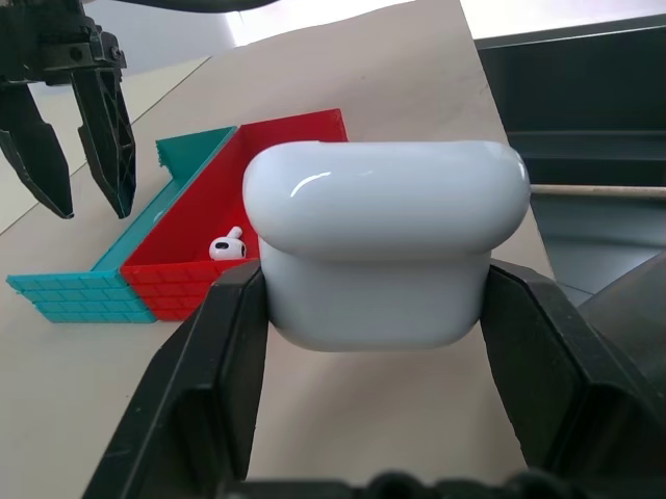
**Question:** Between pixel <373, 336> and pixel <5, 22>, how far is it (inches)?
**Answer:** 8.1

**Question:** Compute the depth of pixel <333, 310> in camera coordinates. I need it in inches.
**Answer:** 3.4

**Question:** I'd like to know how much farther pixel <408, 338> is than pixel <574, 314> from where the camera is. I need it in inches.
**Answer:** 0.8

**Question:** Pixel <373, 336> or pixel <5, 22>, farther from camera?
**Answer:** pixel <5, 22>

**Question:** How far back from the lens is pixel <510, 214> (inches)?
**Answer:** 2.8

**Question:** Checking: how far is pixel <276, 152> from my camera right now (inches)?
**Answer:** 2.9

